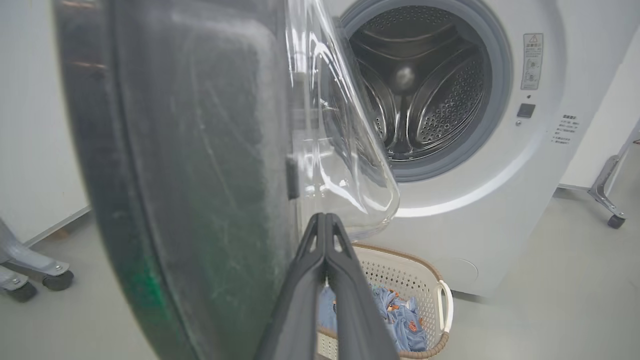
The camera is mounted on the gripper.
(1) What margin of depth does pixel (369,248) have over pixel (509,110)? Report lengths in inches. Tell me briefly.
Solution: by 6.8 inches
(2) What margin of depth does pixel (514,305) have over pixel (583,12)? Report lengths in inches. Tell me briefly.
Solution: by 12.0 inches
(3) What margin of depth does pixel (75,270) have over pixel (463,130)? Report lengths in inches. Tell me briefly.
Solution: by 7.8 inches
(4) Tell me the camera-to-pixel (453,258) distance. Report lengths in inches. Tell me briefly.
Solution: About 22.1 inches.
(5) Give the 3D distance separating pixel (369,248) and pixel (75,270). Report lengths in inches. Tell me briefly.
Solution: Around 31.6 inches, point to point.
